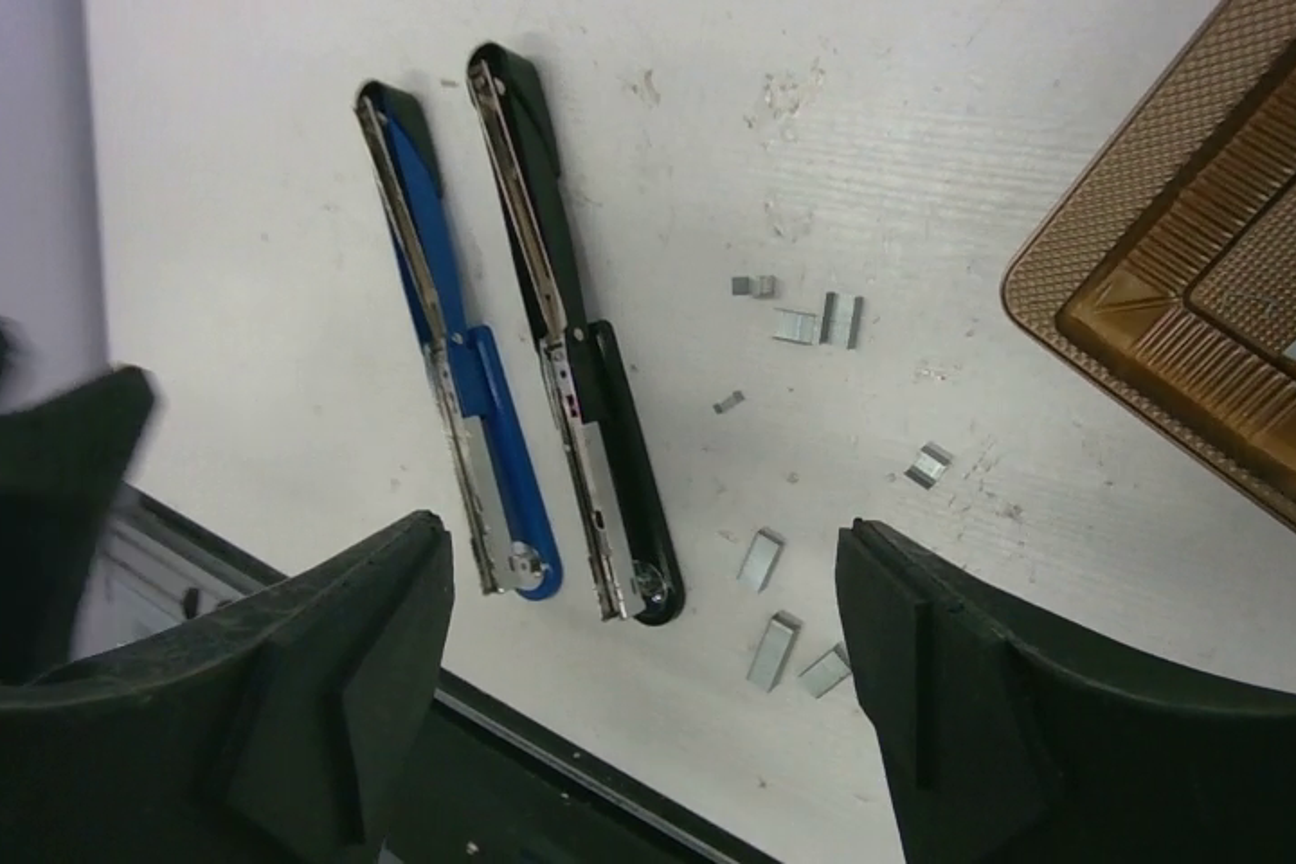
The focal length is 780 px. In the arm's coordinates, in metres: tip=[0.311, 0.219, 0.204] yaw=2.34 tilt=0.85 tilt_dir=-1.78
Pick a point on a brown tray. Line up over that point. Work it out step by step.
Brown tray: at (1217, 274)
Spot straight below the gripper: (914, 395)
Error right in the image: about 0.095 m
Error up in the image: about 0.048 m
Image right, in the arm's axes = (cos(yaw), sin(yaw)) = (cos(2.34), sin(2.34)) = (-0.696, 0.718)
Image up, in the arm's axes = (-sin(yaw), cos(yaw)) = (-0.718, -0.696)
Move = error right * image right + error up * image up = 0.095 * (-0.696, 0.718) + 0.048 * (-0.718, -0.696) = (-0.101, 0.035) m
Target = tip + move = (0.311, 0.219) + (-0.101, 0.035) = (0.210, 0.254) m
Distance to move = sqrt((-0.101)^2 + 0.035^2) = 0.107 m
Lined up already (within 0.02 m)? 0.107 >= 0.02, so no
